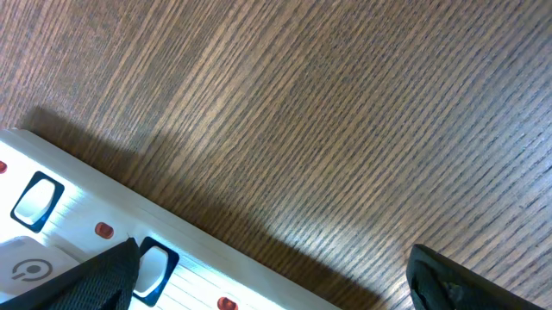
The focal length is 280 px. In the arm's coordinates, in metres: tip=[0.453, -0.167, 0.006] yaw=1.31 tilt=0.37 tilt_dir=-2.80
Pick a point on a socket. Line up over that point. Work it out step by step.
Socket: at (78, 228)
Spot straight below the gripper: (282, 235)
Error right in the image ~ -0.077 m
Error up in the image ~ 0.004 m
Image right, in the arm's axes = (cos(yaw), sin(yaw)) = (cos(1.31), sin(1.31)) = (0.258, 0.966)
Image up, in the arm's axes = (-sin(yaw), cos(yaw)) = (-0.966, 0.258)
Move = error right * image right + error up * image up = -0.077 * (0.258, 0.966) + 0.004 * (-0.966, 0.258) = (-0.024, -0.073) m
Goal = tip + move = (0.453, -0.167) + (-0.024, -0.073) = (0.429, -0.240) m
Distance to move = sqrt((-0.024)**2 + (-0.073)**2) = 0.077 m
Already lined up (within 0.02 m)? 0.077 >= 0.02, so no
